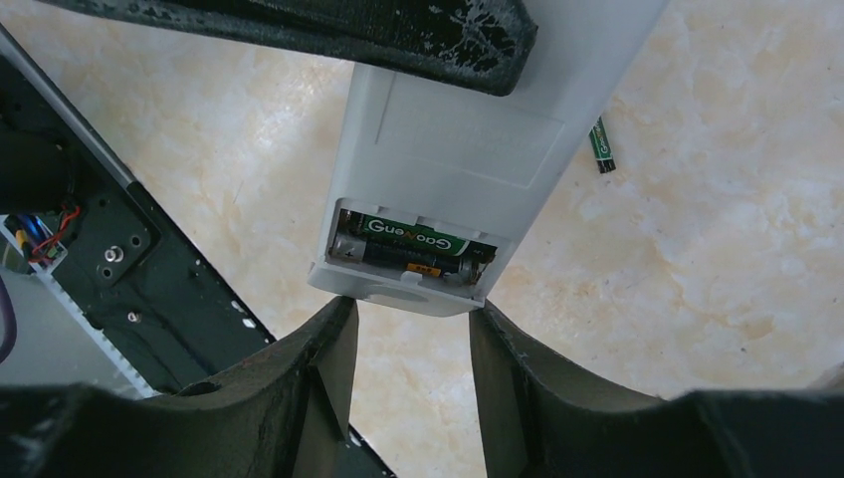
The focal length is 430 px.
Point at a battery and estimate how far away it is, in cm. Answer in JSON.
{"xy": [388, 254], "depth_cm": 12.0}
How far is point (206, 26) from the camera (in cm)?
6.3
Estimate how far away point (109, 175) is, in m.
0.340
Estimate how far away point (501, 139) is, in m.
0.091
